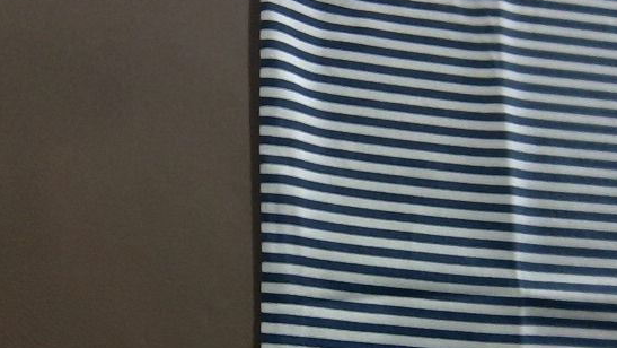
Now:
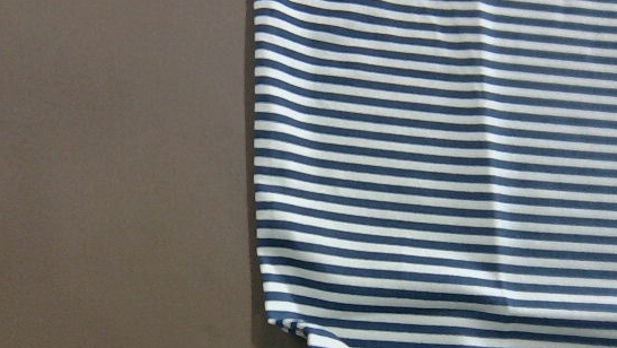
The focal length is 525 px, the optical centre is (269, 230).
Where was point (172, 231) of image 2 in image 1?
[169, 204]
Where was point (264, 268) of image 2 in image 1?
[267, 244]
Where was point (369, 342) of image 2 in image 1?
[377, 324]
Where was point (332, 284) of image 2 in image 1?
[338, 262]
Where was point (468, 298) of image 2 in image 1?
[481, 279]
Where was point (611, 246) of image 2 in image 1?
out of view
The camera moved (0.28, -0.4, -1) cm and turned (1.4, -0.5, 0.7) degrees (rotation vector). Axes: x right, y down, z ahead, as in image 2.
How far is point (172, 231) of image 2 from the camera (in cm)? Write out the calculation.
Same point in image 1: (169, 204)
Lens distortion: small
Corrected for the turn = (169, 204) rotated by (-1.4, 0.5, -0.7) degrees = (174, 218)
Parallax in y = 218 − 231 = -13 px
Pixels from centre = 218 − 230 = -12 px
Depth = (focal length × move down − pixels from centre × move ahead) ÷ parallax = (525 × (-0.4) − (-12) × (-1)) ÷ (-13) = (-210 − 12) ÷ (-13) = -222 ÷ (-13) = 17.1 cm
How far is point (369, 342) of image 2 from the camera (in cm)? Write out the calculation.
Same point in image 1: (377, 324)
Lens distortion: small
Corrected for the turn = (377, 324) rotated by (-1.4, 0.5, -0.7) degrees = (384, 336)
Parallax in x = 384 − 369 = 15 px
Pixels from centre = 384 − 269 = 115 px
Depth = (focal length × move right − pixels from centre × move ahead) ÷ parallax = (525 × 0.28 − 115 × (-1)) ÷ 15 = (147 − (-115)) ÷ 15 = 262 ÷ 15 = 17.5 cm
